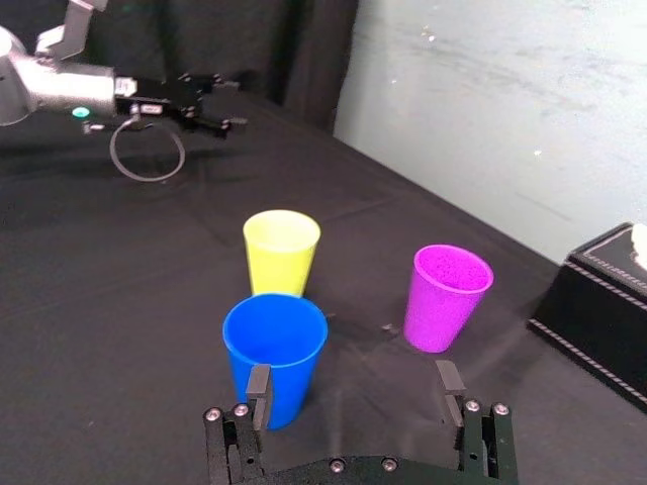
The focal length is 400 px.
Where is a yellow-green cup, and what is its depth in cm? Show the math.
Position in the image: (281, 237)
Endpoints: (247, 253), (313, 253)
Size in pixels = 313 − 247 = 66 px
Real size ≈ 5.6 cm
Distance from the camera = focal length × real size ÷ size in pixels = 400 × 5.6 ÷ 66 = 33.9 cm
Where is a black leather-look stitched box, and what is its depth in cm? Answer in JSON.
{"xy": [591, 312], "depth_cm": 34.4}
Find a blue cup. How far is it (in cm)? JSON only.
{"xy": [279, 330], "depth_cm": 29.8}
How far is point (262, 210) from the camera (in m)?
0.524
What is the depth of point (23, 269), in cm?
38.0
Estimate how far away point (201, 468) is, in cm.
25.4
